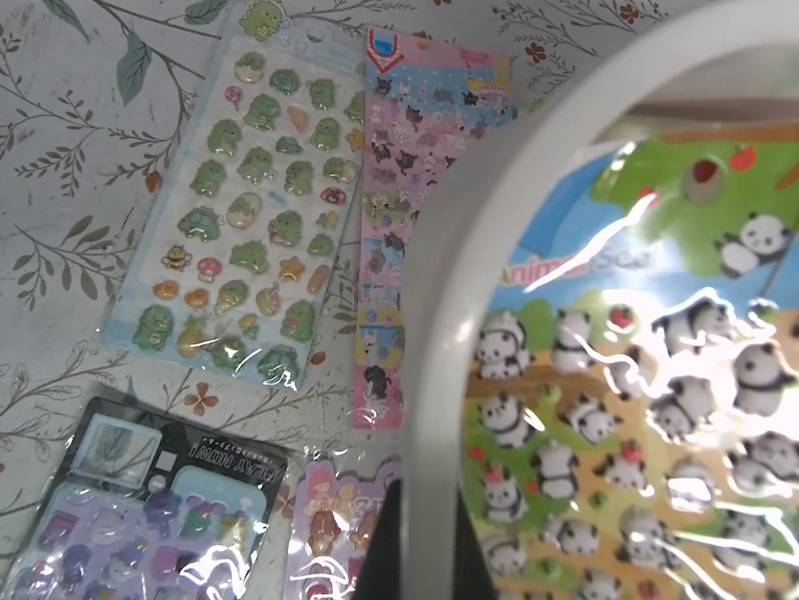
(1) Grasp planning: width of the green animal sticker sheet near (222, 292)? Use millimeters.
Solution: about 93 mm
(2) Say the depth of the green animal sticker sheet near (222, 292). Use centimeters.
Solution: about 23.3 cm
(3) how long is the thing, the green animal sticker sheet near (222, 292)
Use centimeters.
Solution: about 18.8 cm
